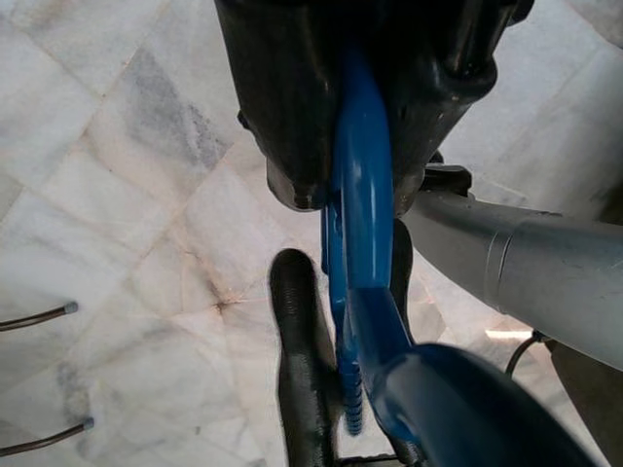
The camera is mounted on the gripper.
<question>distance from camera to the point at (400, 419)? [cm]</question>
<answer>7.5cm or so.</answer>
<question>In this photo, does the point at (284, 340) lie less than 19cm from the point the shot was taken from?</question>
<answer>Yes.</answer>
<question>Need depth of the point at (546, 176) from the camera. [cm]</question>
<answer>74.4cm, roughly.</answer>
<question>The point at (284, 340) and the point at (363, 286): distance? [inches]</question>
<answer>Just about 2.2in.</answer>
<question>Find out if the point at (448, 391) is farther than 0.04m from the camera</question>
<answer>Yes.</answer>
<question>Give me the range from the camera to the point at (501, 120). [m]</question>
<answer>Around 0.688m.</answer>
